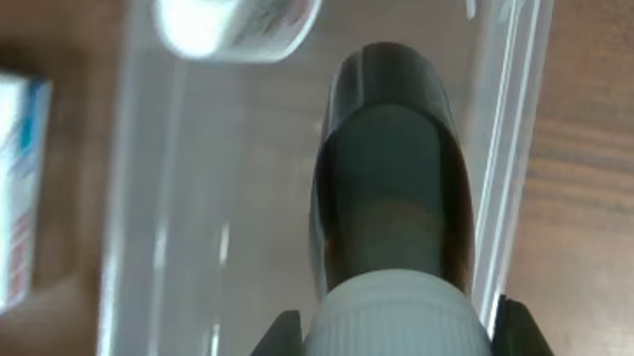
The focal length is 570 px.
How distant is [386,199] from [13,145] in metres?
0.254

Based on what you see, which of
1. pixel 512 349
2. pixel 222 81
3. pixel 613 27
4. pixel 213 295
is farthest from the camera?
pixel 213 295

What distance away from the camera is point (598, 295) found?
273mm

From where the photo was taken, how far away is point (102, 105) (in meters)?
0.304

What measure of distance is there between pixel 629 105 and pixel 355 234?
218 millimetres

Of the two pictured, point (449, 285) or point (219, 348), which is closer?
point (449, 285)

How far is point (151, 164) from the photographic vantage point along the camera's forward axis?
0.305m

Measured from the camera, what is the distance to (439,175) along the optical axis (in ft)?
0.328

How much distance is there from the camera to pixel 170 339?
322 mm

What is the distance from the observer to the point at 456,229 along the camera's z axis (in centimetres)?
9.5

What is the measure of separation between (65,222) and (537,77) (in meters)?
0.258

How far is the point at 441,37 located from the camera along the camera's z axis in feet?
0.867

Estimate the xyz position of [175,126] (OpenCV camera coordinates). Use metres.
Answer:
(-0.072, -0.027, 0.299)

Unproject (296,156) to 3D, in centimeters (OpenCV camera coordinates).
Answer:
(-1.0, -1.1, 28.9)

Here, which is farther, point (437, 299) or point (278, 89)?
point (278, 89)

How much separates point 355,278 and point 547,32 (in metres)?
0.216

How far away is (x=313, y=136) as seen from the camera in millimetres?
286

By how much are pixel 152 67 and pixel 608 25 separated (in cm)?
22.5

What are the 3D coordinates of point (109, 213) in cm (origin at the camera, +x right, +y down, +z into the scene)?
(-11.0, 1.9, 31.5)

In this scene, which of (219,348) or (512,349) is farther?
(219,348)

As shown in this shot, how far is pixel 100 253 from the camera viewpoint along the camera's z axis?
1.052 ft

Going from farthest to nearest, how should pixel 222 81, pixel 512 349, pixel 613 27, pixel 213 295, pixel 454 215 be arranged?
pixel 213 295
pixel 222 81
pixel 613 27
pixel 454 215
pixel 512 349
